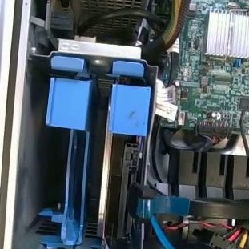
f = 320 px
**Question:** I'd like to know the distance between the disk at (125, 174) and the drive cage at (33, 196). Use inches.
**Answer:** The real-world distance between the disk at (125, 174) and the drive cage at (33, 196) is approximately 2.9in.

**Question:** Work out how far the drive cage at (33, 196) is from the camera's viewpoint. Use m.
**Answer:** In this image, the depth of the drive cage at (33, 196) is roughly 0.210m.

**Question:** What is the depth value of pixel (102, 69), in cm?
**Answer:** Pixel (102, 69) is at a depth of 18.6cm.

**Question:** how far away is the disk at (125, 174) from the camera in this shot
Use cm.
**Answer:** The distance from the camera to the disk at (125, 174) is 17.8cm.

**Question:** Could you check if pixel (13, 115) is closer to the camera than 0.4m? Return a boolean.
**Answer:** True

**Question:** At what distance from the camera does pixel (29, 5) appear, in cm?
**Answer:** The range from the camera to pixel (29, 5) is 16.0cm.

